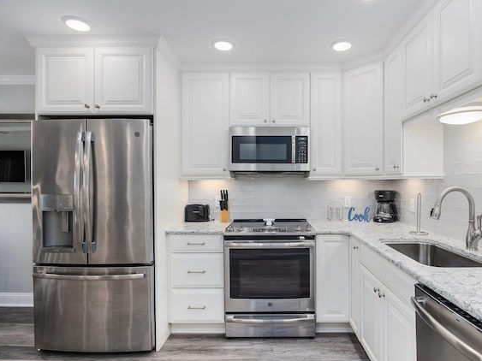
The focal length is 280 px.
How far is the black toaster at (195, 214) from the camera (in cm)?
287.7
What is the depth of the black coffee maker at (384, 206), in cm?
284.0
